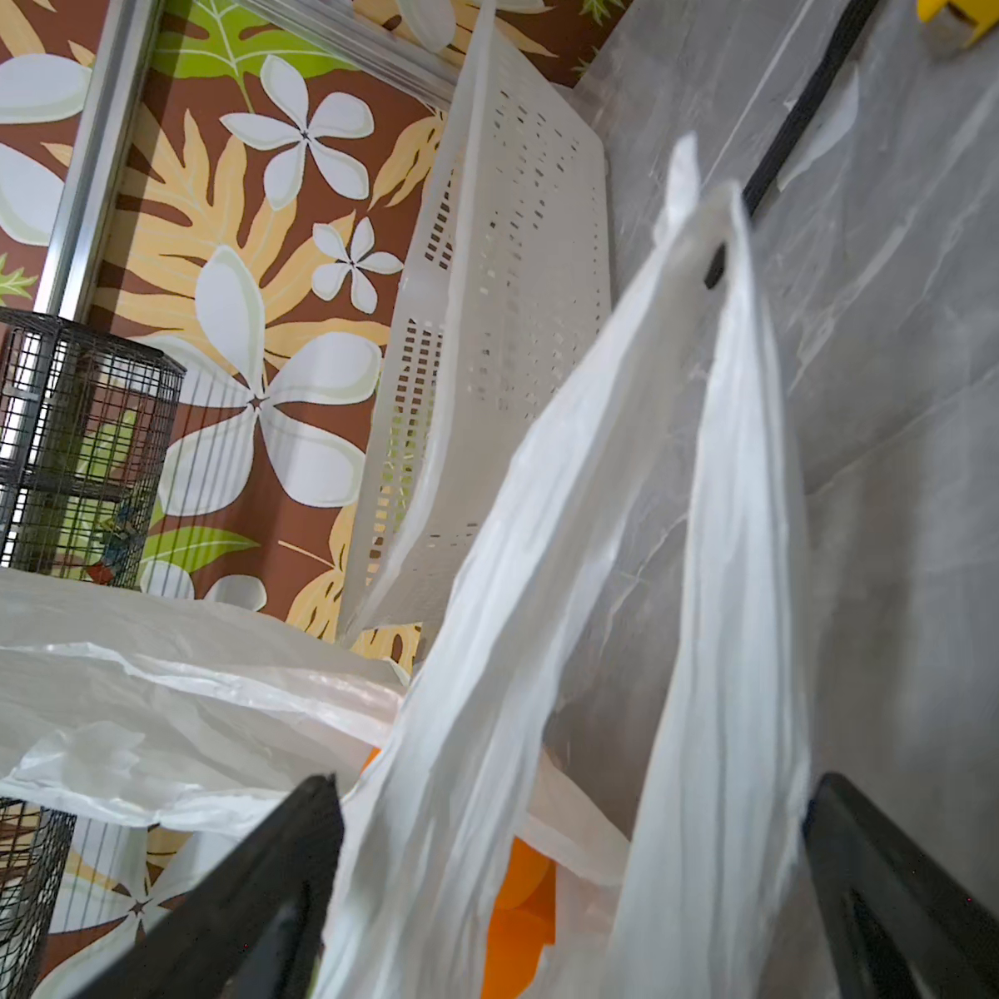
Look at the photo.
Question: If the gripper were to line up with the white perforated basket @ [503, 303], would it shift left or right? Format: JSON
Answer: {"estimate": "left"}

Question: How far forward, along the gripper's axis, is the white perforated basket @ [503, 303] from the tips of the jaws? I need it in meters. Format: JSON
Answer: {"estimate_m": 0.192}

